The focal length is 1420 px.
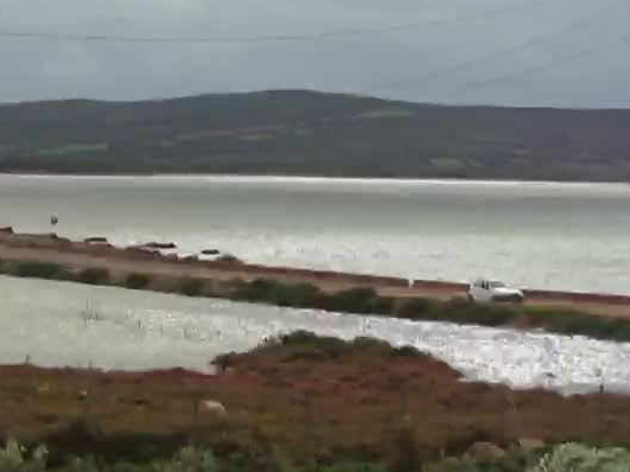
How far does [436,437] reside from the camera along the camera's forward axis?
1380 inches

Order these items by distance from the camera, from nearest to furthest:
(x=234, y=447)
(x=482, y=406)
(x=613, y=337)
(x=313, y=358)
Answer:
(x=234, y=447) → (x=482, y=406) → (x=313, y=358) → (x=613, y=337)

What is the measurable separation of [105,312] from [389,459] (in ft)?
156

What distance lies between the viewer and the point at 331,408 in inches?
1703

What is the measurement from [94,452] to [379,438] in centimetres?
687

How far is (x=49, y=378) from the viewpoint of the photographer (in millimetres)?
48070

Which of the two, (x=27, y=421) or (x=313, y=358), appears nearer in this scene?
(x=27, y=421)

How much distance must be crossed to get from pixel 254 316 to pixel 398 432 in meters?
44.1

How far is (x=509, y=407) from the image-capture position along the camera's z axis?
147ft

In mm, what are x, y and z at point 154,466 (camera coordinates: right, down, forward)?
(-3427, 4978, 31364)

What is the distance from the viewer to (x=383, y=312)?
79.4 m

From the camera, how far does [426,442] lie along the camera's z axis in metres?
34.1

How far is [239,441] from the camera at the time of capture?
3297 cm

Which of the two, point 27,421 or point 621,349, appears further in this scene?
point 621,349

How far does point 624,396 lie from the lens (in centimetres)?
4843

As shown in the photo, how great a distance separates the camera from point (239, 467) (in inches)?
1228

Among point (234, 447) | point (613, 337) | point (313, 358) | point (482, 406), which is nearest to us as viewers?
point (234, 447)

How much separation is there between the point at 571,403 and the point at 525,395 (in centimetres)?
314

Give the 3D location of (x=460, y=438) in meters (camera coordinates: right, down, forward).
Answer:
(3.61, 5.01, 35.09)

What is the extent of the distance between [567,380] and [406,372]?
269 inches

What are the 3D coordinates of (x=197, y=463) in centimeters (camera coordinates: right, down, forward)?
(-232, 455, 2899)

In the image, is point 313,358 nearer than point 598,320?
Yes

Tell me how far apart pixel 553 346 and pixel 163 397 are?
27.7 metres
